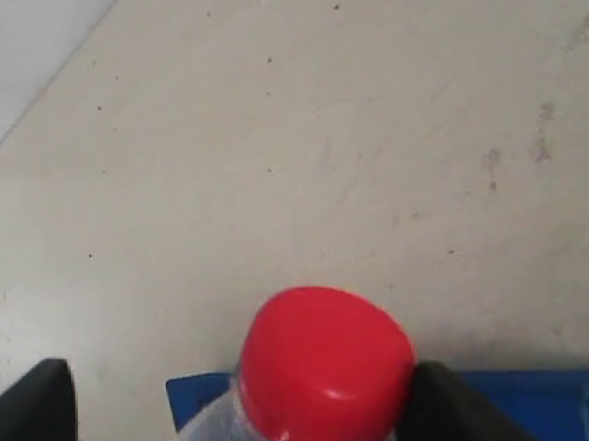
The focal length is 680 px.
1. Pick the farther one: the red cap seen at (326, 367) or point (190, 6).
The farther one is point (190, 6).
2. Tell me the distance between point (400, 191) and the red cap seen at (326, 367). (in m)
Straight line: 0.096 m.
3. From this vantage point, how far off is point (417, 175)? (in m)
Estimated at 0.188 m.
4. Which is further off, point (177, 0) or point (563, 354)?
Point (177, 0) is more distant.
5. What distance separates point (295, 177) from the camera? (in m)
The camera is 0.238 m from point (295, 177).
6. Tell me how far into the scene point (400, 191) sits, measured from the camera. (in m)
Roughly 0.194 m.
